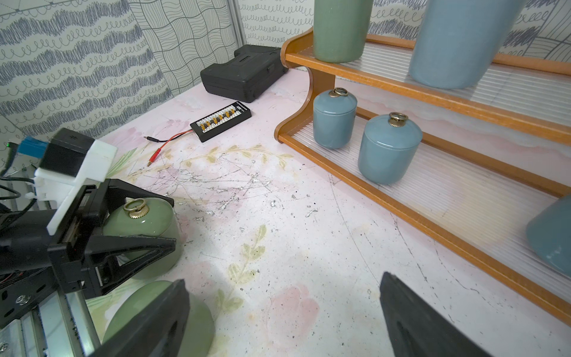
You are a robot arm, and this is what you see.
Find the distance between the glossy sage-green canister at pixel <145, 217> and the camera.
Somewhere near 24.2 cm.

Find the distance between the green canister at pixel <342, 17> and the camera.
Somewhere near 25.9 cm.

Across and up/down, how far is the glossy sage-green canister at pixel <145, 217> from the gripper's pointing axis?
You'd move 16.8 cm left and 6.4 cm down.

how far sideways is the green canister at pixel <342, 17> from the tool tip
Around 7.5 cm right.

